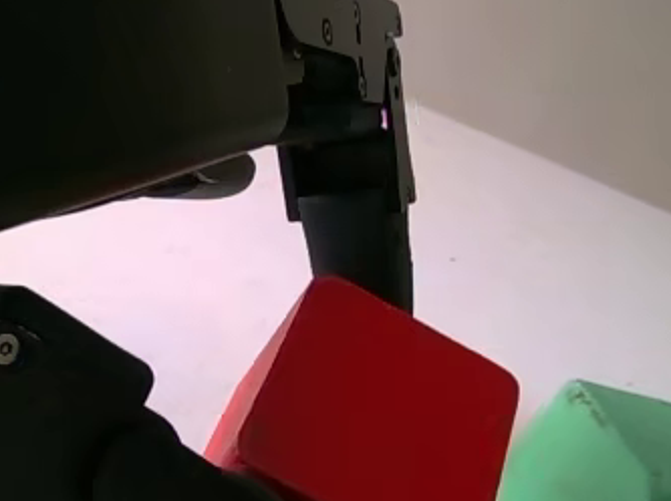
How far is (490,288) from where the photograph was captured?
0.343 m

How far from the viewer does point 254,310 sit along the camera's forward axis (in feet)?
0.827

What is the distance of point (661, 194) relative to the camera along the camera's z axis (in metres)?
0.589

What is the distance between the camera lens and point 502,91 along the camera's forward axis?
53.4cm

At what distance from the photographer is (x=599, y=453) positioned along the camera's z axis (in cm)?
20.6

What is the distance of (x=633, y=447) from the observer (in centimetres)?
19.9

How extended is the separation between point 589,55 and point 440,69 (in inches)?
3.66

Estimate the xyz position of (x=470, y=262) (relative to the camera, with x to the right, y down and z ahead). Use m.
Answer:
(0.057, 0.006, 0.356)

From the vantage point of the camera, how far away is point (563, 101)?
0.543 metres

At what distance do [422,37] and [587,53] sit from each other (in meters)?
0.105

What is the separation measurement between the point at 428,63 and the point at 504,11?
5.3cm

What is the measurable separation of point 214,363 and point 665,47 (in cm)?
42.7

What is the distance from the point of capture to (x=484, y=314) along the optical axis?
1.055 ft

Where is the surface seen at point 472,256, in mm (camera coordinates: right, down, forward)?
(59, 3, 363)

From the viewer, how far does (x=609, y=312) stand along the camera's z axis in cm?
37.7

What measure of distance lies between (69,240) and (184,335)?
1.99 inches

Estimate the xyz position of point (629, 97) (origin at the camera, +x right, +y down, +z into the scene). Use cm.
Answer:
(18.7, -9.8, 55.0)
